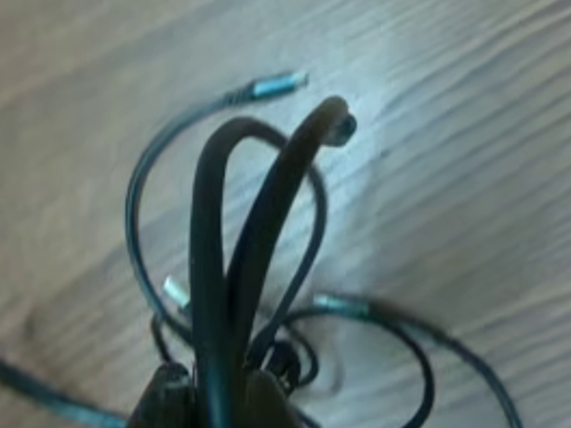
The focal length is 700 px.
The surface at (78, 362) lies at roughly 39 centimetres from the camera.
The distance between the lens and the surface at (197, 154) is 37 centimetres.
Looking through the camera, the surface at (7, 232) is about 39 centimetres away.
